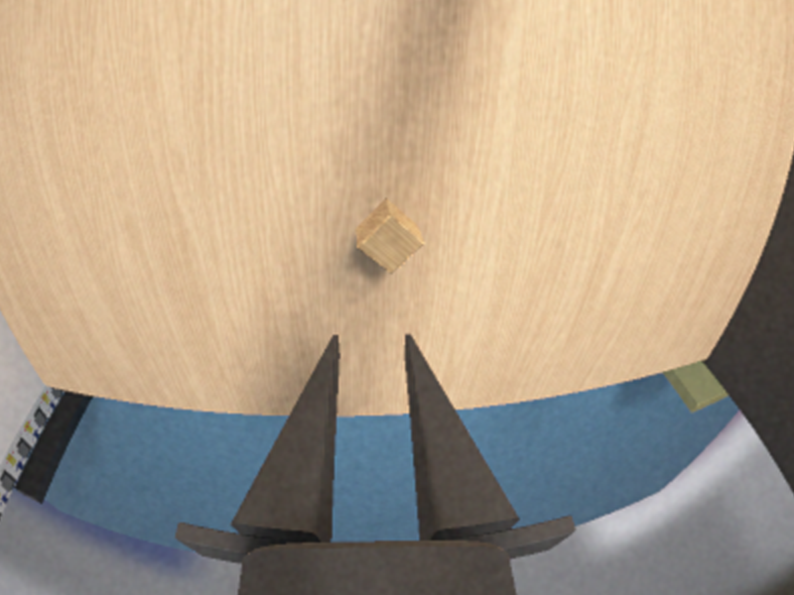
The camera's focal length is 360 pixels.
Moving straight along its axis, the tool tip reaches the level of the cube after 9.2 centimetres.
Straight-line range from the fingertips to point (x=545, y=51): 22.6 centimetres.
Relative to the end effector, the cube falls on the right.
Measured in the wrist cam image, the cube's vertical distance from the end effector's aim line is 0.7 centimetres up.
